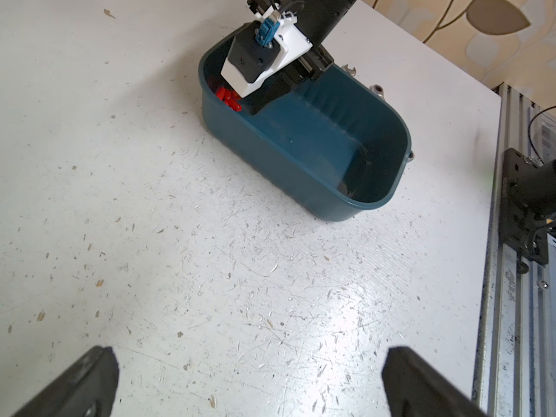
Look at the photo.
For the next grasp on the teal storage box near x=327, y=141, shift left or shift right? Use a full sentence.
To grasp the teal storage box near x=327, y=141, the jaws have to slide right.
20 centimetres forward along the gripper axis — would that still leave it short of the teal storage box near x=327, y=141? Return a boolean.
true
